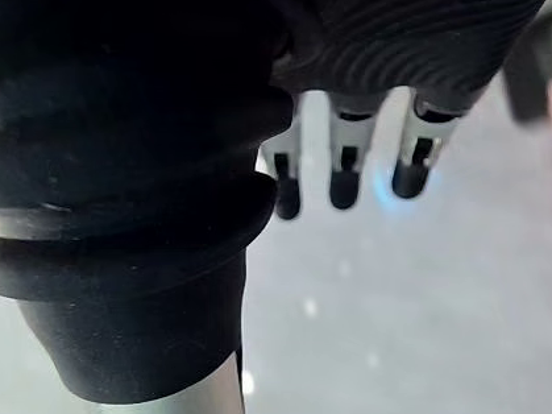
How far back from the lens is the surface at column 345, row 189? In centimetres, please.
18.5 centimetres
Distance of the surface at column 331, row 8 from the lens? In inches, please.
2.4 inches
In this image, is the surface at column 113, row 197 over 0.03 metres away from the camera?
Yes
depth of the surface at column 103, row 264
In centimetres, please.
5.4 centimetres
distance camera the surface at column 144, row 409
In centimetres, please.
6.8 centimetres
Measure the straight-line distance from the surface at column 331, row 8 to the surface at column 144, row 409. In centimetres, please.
7.1 centimetres
